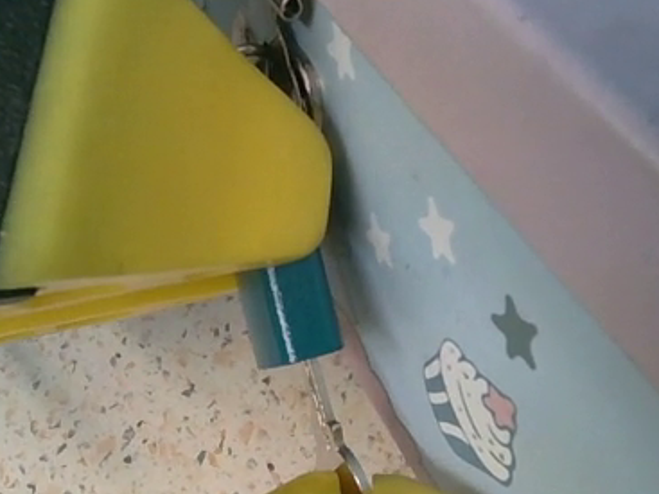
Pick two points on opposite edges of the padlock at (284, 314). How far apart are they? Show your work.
Physical size ≈ 1.1 cm
Opposite edges: (248, 324), (333, 301)
Apparent size = sqrt((333 - 248)^2 + (324 - 301)^2) = 88 px
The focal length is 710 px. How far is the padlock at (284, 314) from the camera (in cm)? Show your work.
Distance = focal length * physical size / apparent size = 710 * 1.1 / 88 = 8.9 cm
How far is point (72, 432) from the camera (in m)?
0.175
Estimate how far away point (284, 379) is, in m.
0.168
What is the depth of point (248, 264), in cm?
7.7
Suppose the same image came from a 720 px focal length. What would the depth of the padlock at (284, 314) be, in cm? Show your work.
Distance = focal length * physical size / apparent size = 720 * 1.1 / 88 = 9.0 cm
